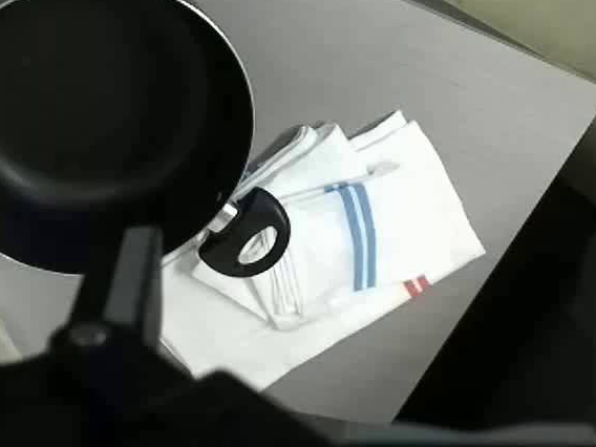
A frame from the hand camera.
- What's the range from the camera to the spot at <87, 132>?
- It's about 25.4 in away.
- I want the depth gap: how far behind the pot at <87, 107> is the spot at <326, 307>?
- Around 6.5 in, I think.
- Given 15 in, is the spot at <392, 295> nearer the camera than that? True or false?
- false
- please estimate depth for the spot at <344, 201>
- About 28.9 in.
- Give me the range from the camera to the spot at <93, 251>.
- Estimated at 25.8 in.
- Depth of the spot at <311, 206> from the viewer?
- Estimated at 28.6 in.
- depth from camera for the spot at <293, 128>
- The depth is 28.1 in.
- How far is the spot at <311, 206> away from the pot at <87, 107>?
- That's roughly 8.9 in.
